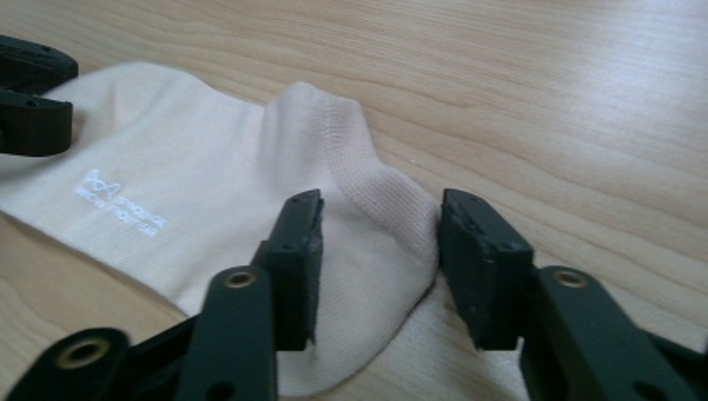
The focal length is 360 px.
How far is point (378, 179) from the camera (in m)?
0.10
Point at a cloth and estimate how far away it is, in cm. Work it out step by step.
Location: (161, 196)
Edge pixels: (165, 296), (304, 84)
Size in the image = √((304 − 165)² + (296 − 84)²) = 254 px
Physical size ≈ 8.2 cm
Depth = focal length × physical size / size in the image = 360 × 8.2 / 254 = 11.6 cm
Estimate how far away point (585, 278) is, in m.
0.07
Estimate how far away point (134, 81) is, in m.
0.16
